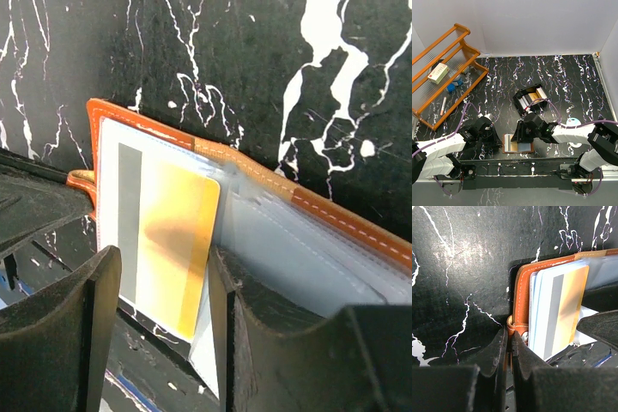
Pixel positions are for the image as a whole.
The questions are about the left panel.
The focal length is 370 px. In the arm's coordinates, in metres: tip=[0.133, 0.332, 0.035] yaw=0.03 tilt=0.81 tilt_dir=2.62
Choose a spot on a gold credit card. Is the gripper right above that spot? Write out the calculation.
Gold credit card: at (173, 223)
Where the gripper would land: (174, 246)
Error right in the picture ≈ -0.001 m
Error up in the picture ≈ 0.011 m
Picture right, in the arm's axes = (cos(yaw), sin(yaw)) = (cos(0.03), sin(0.03)) = (1.000, 0.030)
Picture up, in the arm's axes = (-sin(yaw), cos(yaw)) = (-0.030, 1.000)
Move = error right · picture right + error up · picture up = -0.001 · (1.000, 0.030) + 0.011 · (-0.030, 1.000) = (-0.001, 0.011) m
Target = tip + move = (0.133, 0.332) + (-0.001, 0.011) = (0.132, 0.343) m
Length of the move = √((-0.001)² + 0.011²) = 0.011 m
Lined up (within 0.02 m)? 0.011 < 0.02, so yes
